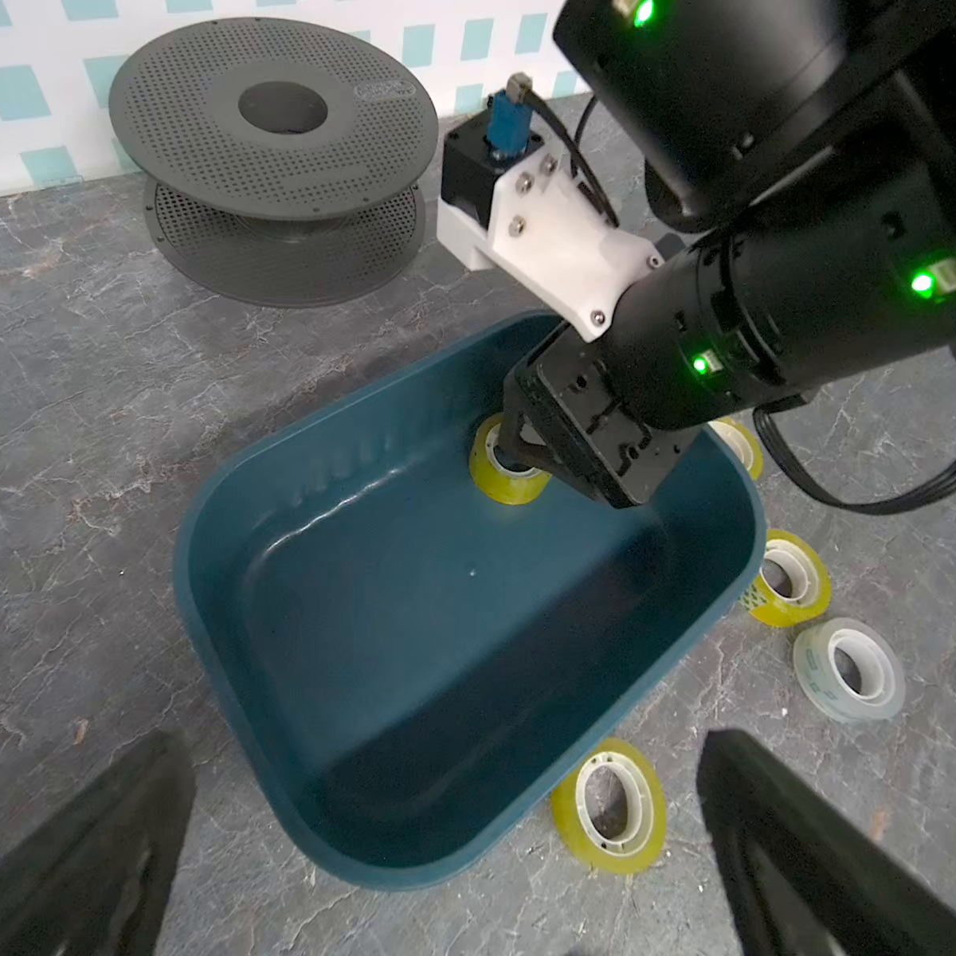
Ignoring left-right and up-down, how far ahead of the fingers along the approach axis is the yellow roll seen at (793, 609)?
Approx. 15.8 centimetres.
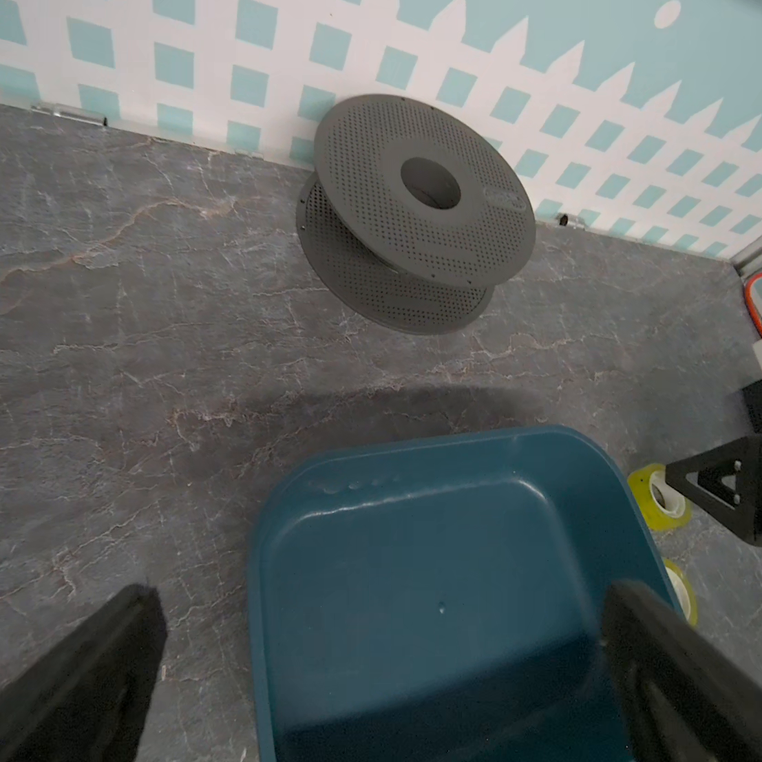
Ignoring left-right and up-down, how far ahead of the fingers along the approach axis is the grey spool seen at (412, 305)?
Approx. 30.9 centimetres.
